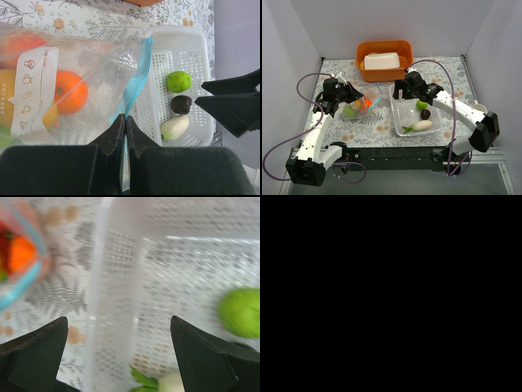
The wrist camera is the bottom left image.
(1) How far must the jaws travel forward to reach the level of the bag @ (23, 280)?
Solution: approx. 8 centimeters
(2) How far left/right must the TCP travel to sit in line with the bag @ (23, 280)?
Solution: left: 12 centimeters
